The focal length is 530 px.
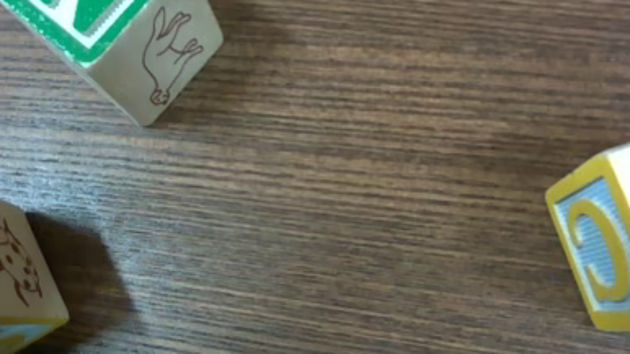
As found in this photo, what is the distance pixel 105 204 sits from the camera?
12.6cm

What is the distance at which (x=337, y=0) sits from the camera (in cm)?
13.7

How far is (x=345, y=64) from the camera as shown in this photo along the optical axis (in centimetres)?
13.2

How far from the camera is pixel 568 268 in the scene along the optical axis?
0.12 m

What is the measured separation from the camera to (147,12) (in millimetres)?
104

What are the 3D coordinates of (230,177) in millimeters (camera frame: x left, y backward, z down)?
(20, -126, 0)

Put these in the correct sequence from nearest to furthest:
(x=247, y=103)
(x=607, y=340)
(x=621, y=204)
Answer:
(x=621, y=204) < (x=607, y=340) < (x=247, y=103)

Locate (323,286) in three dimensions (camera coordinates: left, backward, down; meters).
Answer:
(-0.002, -0.119, 0.025)

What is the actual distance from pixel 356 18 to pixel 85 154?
0.07 metres

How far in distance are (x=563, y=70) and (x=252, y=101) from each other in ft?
0.24

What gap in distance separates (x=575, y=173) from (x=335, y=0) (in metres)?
0.07

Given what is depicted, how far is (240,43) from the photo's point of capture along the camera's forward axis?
136mm

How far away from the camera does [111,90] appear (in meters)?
0.11

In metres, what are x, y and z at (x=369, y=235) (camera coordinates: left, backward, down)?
(-0.012, -0.121, 0.013)

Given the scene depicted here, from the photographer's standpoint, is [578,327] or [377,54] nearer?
[578,327]

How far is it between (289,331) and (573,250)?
0.06 metres

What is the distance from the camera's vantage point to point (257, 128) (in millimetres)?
129

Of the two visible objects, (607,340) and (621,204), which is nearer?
(621,204)

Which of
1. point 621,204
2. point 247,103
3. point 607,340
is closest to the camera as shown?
point 621,204

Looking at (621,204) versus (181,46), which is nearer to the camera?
(621,204)

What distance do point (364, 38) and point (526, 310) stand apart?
0.241 feet

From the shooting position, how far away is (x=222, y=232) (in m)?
0.12

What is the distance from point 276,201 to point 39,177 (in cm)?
6.0
